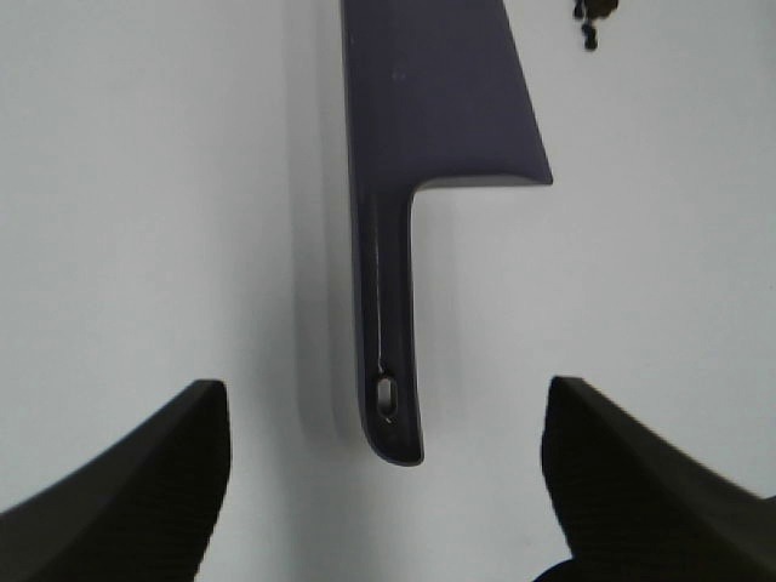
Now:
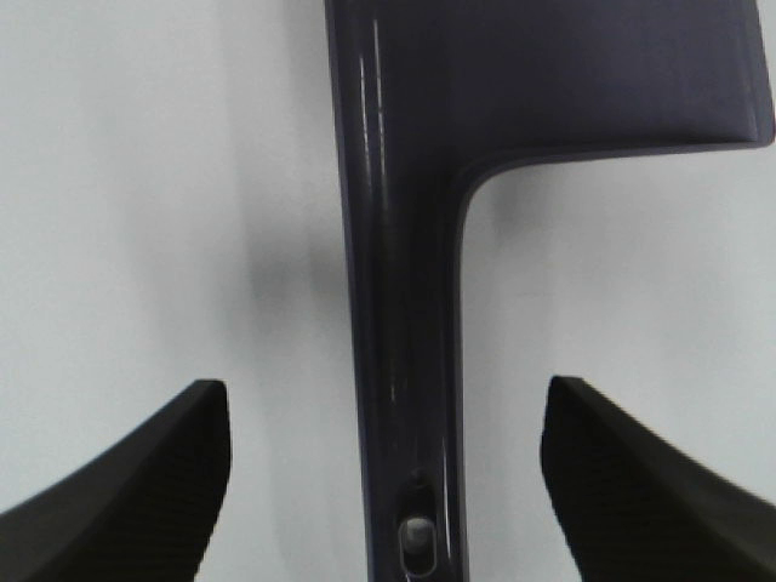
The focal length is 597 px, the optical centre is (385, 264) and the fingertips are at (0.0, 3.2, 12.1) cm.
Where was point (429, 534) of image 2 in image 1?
[393, 388]
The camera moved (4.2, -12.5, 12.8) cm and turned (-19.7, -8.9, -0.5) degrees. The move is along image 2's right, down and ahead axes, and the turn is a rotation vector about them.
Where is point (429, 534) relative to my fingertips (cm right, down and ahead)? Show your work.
Same point in image 1: (393, 388)
Lens distortion: small
Without the rotation = (393, 388) rotated by (19.7, 8.9, 0.5) degrees = (487, 181)
Parallax in y = 181 - 534 = -353 px
Pixels from centre = 181 - 264 = -83 px
Depth = (focal length · move down - pixels from centre · move ahead) / parallax = (597 · (-12.5) - (-83) · 12.8) / (-353) = (-7462.5 - (-1062.4)) / (-353) = -6400.1 / (-353) = 18.1 cm
Right of the camera = (x - centre x) · depth / focal length = (429 - 385) · 18.1 / 597 = 1.3 cm
Down from the camera = (y - centre y) · depth / focal length = (534 - 264) · 18.1 / 597 = 8.2 cm
Offset = (right, down, depth) - fingertips = (1.3, 8.2, 18.1) - (0.0, 3.2, 12.1) = (1.3, 5.0, 6.0) cm
Would the fingertips close on that exact spot? no
